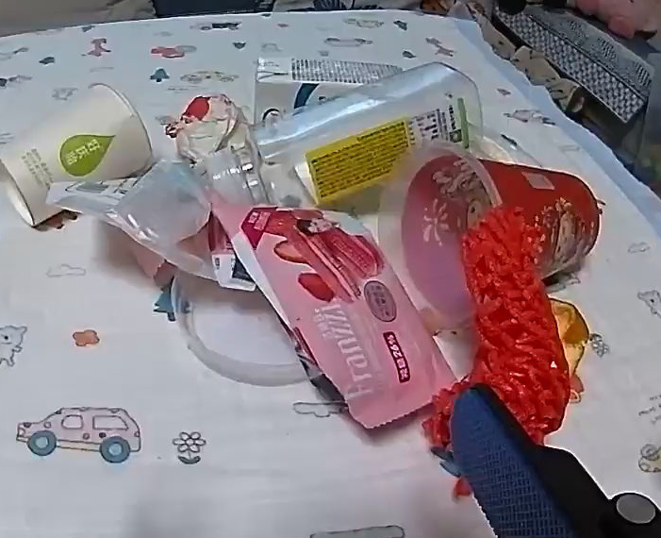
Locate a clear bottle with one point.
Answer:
(362, 141)

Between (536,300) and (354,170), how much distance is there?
5.49 inches

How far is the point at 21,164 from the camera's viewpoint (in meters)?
0.290

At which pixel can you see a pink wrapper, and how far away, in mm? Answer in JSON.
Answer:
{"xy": [335, 299], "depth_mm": 244}

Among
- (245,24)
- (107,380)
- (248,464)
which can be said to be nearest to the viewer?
(248,464)

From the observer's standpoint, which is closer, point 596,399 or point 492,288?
point 492,288

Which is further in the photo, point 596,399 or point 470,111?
point 470,111

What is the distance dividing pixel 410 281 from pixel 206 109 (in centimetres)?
16.9

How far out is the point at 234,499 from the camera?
0.216 meters

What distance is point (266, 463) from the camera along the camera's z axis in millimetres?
230

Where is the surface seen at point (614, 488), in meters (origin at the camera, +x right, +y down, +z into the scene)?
(0.136, 0.101, 0.234)

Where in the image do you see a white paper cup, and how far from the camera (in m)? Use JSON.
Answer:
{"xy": [78, 151], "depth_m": 0.306}

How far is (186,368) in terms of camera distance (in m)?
0.261

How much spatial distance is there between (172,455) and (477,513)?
0.130 m

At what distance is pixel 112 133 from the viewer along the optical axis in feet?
1.034

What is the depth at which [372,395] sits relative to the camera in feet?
0.746

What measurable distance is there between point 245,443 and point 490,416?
0.511 feet

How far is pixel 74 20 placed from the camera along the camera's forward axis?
1047 millimetres

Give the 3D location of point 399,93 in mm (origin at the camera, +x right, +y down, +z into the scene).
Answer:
(42, -99, 323)

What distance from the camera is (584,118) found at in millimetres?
1227
